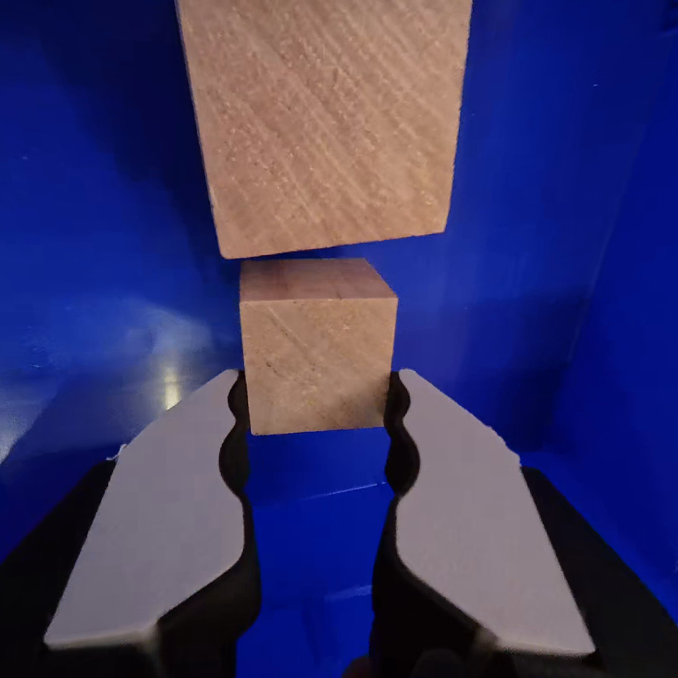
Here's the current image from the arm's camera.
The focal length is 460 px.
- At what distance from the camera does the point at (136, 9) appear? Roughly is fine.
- The depth is 0.12 metres.
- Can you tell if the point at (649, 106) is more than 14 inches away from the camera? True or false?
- False.
